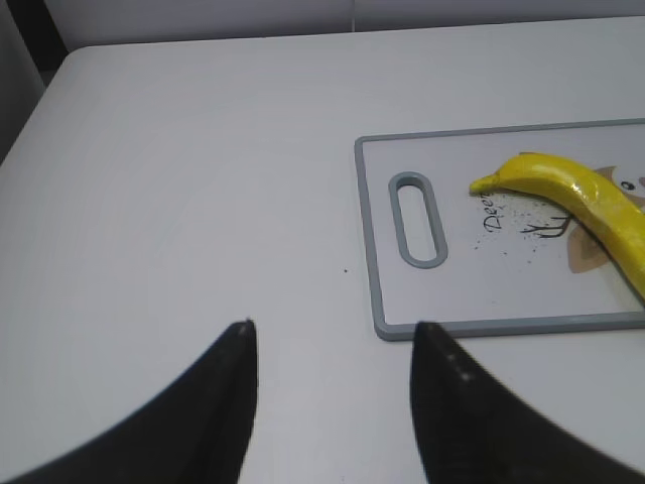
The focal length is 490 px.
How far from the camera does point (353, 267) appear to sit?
41.2 centimetres

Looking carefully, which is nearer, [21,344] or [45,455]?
[45,455]

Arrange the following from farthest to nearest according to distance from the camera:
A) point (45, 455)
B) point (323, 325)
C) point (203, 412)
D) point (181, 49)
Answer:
point (181, 49) → point (323, 325) → point (203, 412) → point (45, 455)

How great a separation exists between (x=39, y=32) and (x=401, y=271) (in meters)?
0.570

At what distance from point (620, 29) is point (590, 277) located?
39.0 cm

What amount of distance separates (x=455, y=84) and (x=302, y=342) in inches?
13.93

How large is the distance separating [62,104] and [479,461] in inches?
24.89

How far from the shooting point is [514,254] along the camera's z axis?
0.405 metres

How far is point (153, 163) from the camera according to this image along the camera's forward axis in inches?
20.14

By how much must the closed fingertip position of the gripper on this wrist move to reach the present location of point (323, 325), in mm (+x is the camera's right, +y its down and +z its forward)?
(-4, 43, 260)

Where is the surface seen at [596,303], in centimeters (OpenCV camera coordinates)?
(20.3, 5.7, 37.3)

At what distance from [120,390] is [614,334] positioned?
358mm

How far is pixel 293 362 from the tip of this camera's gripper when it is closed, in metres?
0.252

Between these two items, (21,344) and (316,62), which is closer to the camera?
(21,344)

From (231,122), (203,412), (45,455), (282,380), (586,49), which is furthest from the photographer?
(586,49)

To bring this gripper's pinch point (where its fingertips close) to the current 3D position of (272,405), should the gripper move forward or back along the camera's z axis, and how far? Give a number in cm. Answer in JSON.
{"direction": "forward", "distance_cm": 22.3}

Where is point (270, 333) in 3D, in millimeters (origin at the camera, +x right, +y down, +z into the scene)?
(-42, 82, 379)

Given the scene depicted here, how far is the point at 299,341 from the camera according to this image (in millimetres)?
373

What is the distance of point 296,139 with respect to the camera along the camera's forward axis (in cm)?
52.1

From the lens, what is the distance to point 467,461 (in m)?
0.096

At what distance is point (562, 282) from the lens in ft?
1.265

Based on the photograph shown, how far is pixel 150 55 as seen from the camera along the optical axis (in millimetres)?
647

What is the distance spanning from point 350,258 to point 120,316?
0.191 meters

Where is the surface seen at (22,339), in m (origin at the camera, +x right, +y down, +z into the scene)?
(-0.235, 0.088, 0.388)

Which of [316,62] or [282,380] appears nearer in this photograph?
[282,380]

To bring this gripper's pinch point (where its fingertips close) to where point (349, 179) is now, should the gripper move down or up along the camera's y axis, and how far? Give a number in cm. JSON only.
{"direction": "up", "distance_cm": 7.7}

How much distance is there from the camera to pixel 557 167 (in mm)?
424
